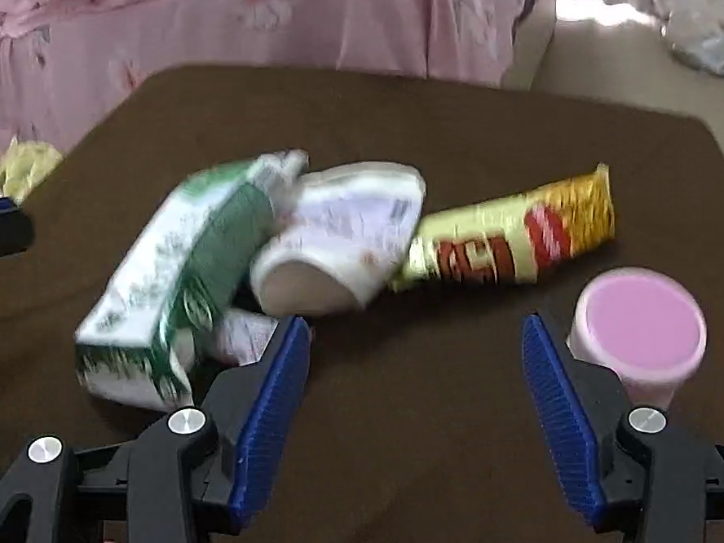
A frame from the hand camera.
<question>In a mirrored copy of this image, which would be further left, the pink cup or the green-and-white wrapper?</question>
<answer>the pink cup</answer>
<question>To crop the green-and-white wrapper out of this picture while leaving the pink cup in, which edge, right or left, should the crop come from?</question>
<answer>left</answer>
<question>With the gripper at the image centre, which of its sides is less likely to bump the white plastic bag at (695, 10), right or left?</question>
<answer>left</answer>
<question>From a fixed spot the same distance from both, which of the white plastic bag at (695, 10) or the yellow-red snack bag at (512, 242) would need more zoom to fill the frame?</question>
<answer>the yellow-red snack bag</answer>
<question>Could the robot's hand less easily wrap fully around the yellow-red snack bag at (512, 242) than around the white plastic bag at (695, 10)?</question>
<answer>no</answer>
